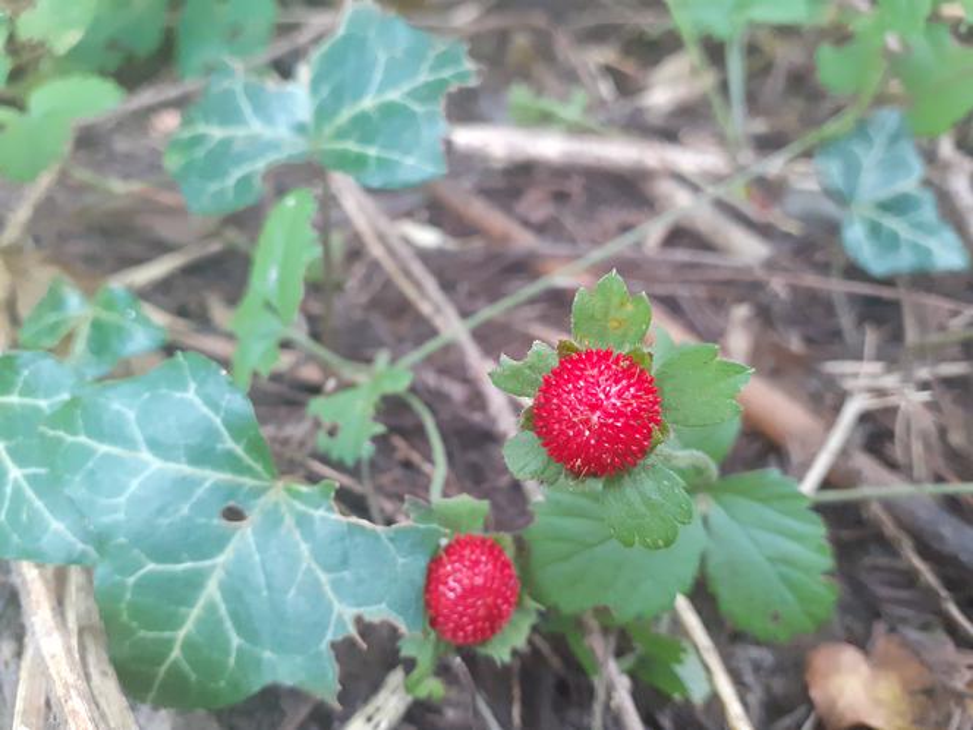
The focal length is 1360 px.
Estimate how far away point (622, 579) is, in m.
0.135
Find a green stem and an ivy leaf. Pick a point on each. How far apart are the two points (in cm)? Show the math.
Green stem: pixel (633, 236), depth ≈ 17.1 cm
Ivy leaf: pixel (219, 544), depth ≈ 13.2 cm
Difference in the image plane ≈ 5.6 cm
Depth difference = 17.1 - 13.2 = 3.9 cm
Straight-line distance = √(difference in the image plane² + depth difference²) = √(5.6² + 3.9²) = 6.8 cm
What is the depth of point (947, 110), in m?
0.170
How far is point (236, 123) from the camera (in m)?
0.164
